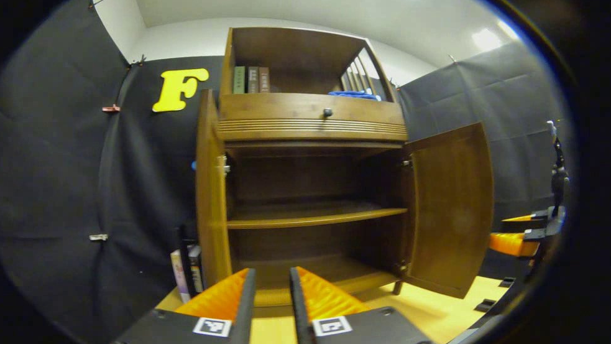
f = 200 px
Estimate the camera's range to the ribbed drawer near (311, 116).
=> 52.1 centimetres
Quick one: depth of point (207, 59)?
=> 95.4 centimetres
Depth of point (122, 230) from the viewer?
=> 59.4 centimetres
Depth to point (193, 155), please.
=> 82.7 centimetres
